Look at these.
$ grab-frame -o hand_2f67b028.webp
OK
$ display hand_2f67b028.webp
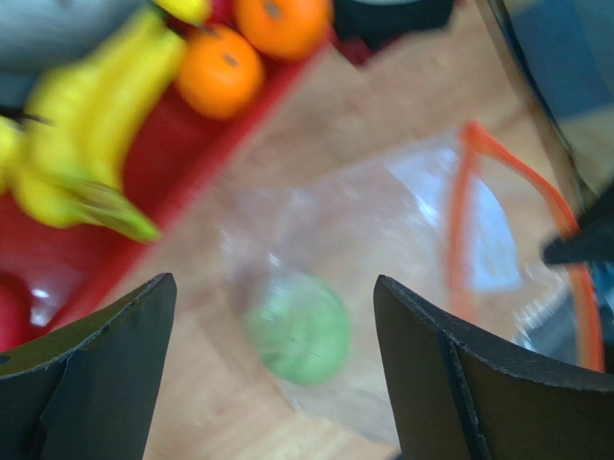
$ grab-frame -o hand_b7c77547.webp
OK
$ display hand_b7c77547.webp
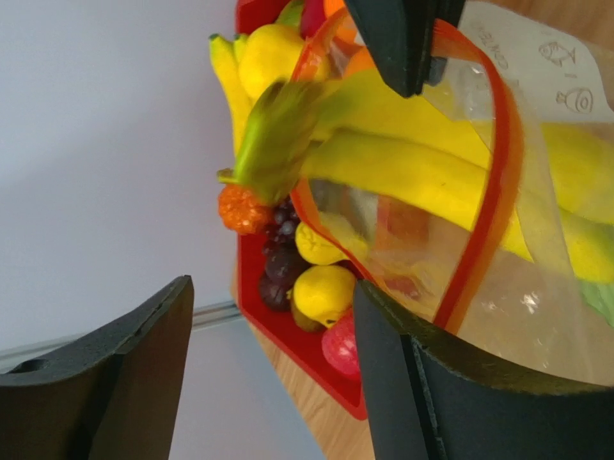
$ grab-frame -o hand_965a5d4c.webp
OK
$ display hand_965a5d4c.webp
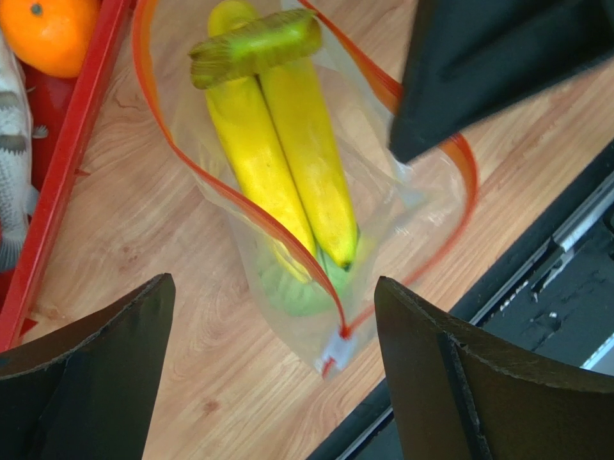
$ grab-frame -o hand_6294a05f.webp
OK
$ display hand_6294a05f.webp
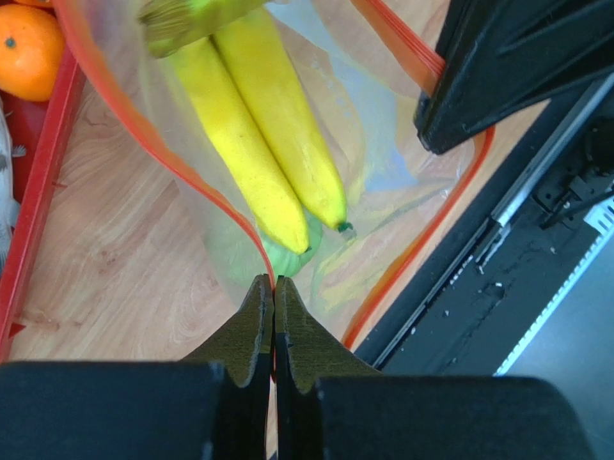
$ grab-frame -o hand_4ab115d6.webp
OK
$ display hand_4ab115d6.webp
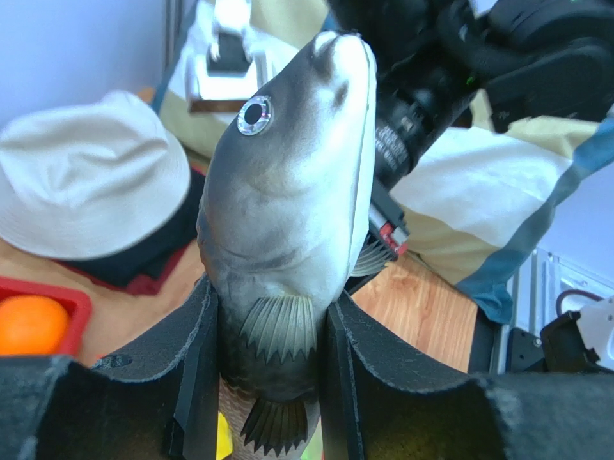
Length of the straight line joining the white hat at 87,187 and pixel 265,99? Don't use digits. forty-four centimetres
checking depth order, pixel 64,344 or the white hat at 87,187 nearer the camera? pixel 64,344
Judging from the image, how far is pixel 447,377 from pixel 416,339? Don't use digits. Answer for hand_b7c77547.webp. two centimetres
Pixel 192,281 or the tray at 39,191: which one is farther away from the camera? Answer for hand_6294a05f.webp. pixel 192,281
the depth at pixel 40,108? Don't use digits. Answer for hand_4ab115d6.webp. fifty-nine centimetres
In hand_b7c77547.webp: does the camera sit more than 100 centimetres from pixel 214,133 no
